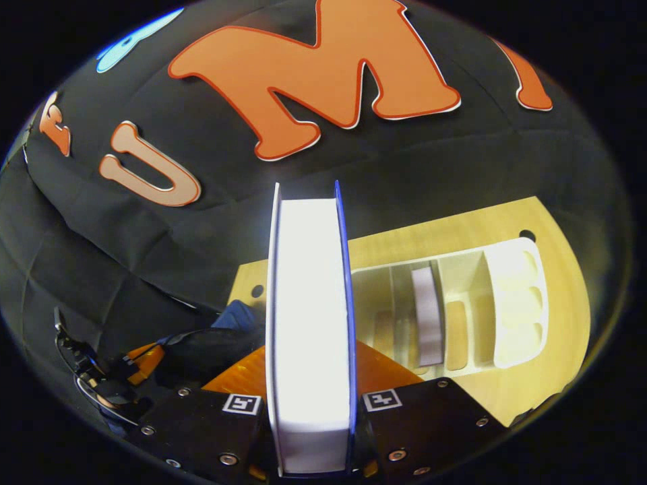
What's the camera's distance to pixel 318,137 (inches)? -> 12.4
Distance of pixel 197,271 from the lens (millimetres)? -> 736
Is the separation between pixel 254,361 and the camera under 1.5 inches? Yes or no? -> No
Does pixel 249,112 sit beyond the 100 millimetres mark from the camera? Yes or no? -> Yes
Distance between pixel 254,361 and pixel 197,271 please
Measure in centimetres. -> 78.7
